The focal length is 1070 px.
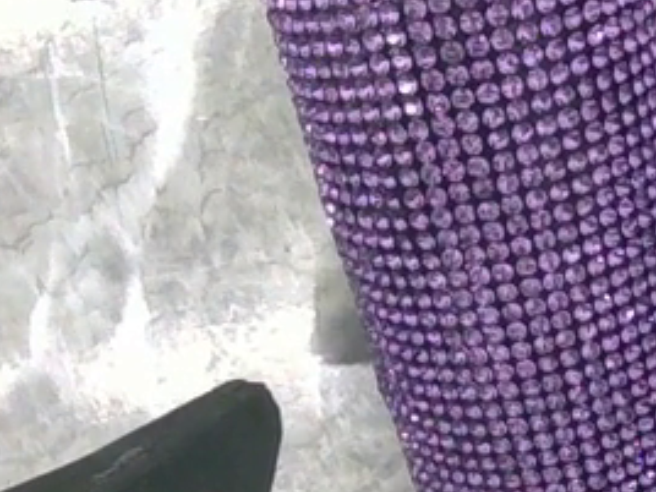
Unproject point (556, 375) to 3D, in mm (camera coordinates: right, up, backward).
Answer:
(24, -14, -110)

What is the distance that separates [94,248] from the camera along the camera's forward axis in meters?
0.173

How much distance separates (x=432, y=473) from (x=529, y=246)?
0.112ft

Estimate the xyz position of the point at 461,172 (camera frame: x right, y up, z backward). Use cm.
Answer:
(1.3, 0.7, -10.3)

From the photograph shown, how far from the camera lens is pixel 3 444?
19.6cm

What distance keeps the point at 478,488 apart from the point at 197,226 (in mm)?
66

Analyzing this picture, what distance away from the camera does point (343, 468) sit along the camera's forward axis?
173 mm

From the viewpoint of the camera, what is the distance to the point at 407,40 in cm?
9.9

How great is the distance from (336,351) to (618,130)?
0.074 metres

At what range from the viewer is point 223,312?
0.557 ft

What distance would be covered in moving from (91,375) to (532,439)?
0.092 m

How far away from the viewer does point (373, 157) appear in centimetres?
10.7

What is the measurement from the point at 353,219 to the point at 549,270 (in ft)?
0.071

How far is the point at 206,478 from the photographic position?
131mm

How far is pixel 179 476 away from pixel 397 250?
0.036m

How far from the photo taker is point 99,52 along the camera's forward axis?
0.160 metres

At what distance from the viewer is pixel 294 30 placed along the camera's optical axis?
108 mm

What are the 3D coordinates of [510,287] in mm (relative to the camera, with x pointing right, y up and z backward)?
(19, -4, -107)
